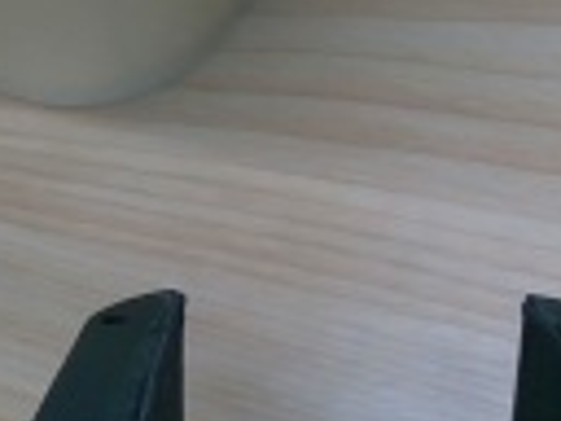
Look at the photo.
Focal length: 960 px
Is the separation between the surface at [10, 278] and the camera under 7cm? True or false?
false

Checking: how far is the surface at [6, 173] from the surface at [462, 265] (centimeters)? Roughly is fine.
8

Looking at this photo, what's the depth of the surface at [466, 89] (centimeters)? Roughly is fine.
17

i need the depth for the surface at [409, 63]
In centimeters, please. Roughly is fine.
17

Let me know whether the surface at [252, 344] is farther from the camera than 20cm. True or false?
false

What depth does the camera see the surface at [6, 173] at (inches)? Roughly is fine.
6

